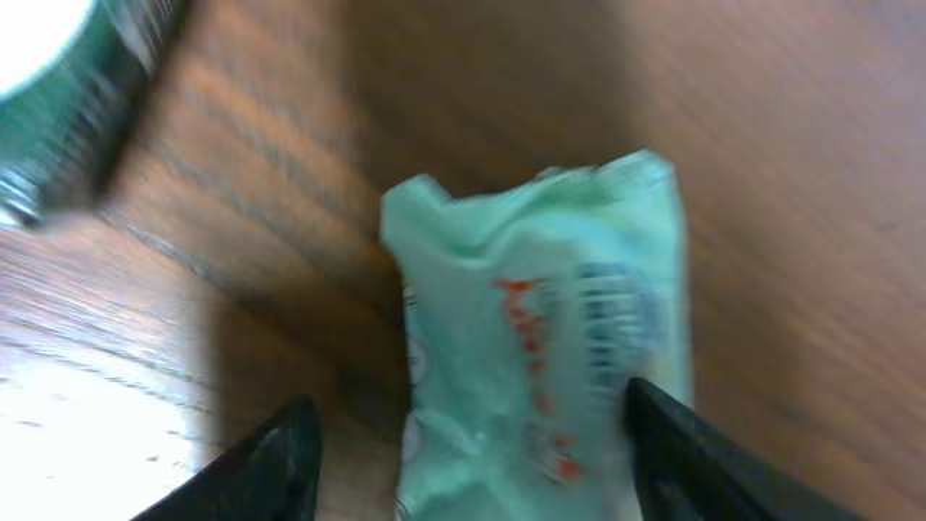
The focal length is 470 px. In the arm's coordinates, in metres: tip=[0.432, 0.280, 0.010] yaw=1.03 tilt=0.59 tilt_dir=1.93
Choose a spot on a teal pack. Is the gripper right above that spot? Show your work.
Teal pack: at (541, 265)
Spot straight below the gripper: (457, 430)
Gap right in the picture ≈ 0.012 m
Gap up in the picture ≈ 0.033 m
Picture right, in the arm's axes = (cos(yaw), sin(yaw)) = (cos(1.03), sin(1.03)) = (0.515, 0.857)
Picture up, in the arm's axes = (-sin(yaw), cos(yaw)) = (-0.857, 0.515)
Move = gap right × picture right + gap up × picture up = 0.012 × (0.515, 0.857) + 0.033 × (-0.857, 0.515) = (-0.022, 0.027) m
New position = tip + move = (0.432, 0.280) + (-0.022, 0.027) = (0.410, 0.307) m
Length of the move = √((-0.022)² + 0.027²) = 0.035 m
Lined up (within 0.02 m)? 0.035 ≥ 0.02, so no
